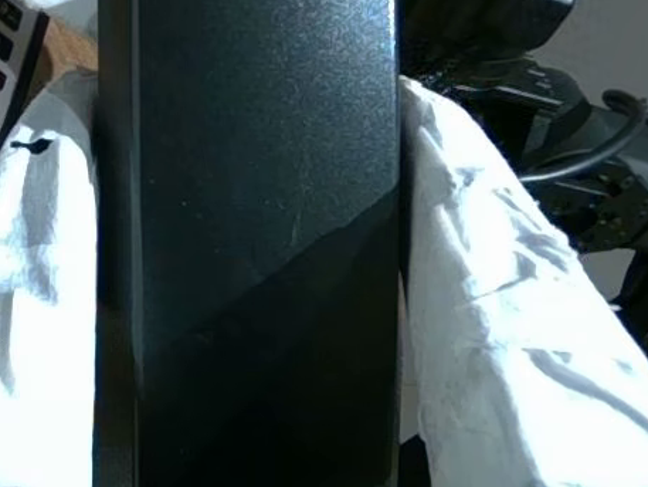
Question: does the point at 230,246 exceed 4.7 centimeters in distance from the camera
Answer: yes

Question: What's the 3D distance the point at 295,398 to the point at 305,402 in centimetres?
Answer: 0.1

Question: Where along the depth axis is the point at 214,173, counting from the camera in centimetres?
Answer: 9.4

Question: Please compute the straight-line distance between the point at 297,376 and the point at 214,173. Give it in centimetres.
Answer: 2.2

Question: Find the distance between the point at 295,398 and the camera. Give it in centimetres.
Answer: 9.8

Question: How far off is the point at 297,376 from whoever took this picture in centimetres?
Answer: 9.8

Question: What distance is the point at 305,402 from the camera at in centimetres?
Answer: 9.8

